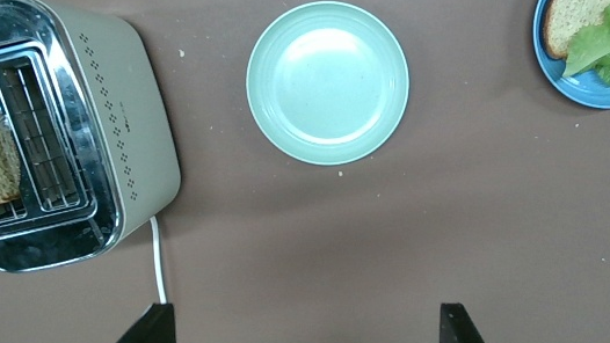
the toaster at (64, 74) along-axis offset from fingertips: 23.7 centimetres
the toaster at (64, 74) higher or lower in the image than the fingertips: higher
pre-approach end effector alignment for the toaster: 23.0 centimetres to the left, then 10.2 centimetres up
